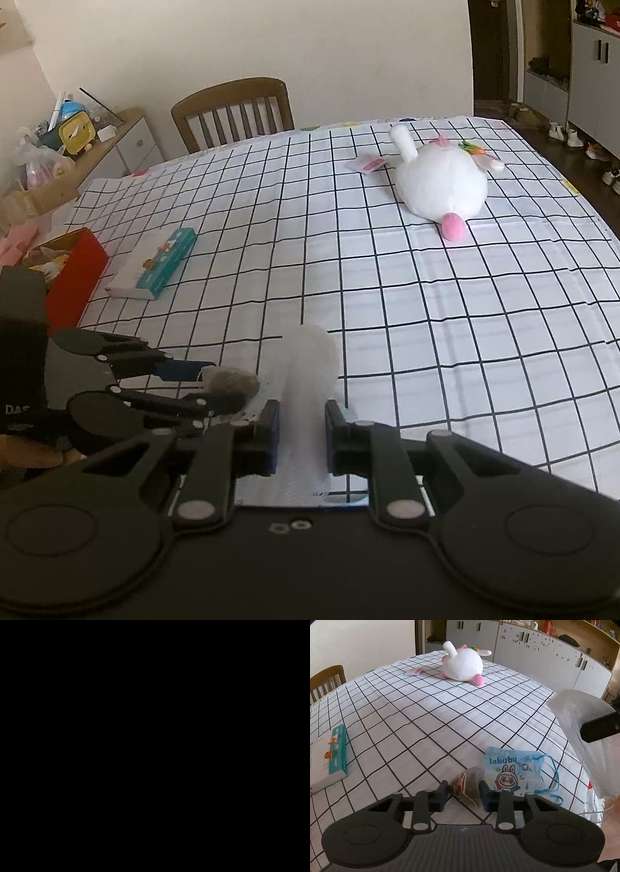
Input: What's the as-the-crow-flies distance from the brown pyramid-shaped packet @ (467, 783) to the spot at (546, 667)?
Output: It comes to 198.8 centimeters.
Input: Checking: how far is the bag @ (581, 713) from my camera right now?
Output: The camera is 9.7 centimeters from the bag @ (581, 713).
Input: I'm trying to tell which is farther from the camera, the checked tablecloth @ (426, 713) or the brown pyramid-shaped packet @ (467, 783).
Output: The checked tablecloth, I'd say.
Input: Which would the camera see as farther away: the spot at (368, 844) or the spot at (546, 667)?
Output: Probably the spot at (546, 667).
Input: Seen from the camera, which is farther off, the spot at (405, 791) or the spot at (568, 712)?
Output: My answer is the spot at (405, 791).
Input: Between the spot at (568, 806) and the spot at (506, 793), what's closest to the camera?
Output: Looks like the spot at (506, 793).
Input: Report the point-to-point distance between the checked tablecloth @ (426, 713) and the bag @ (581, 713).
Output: It's about 23.8 centimeters.
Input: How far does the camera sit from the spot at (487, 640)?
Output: Roughly 167.8 centimeters.
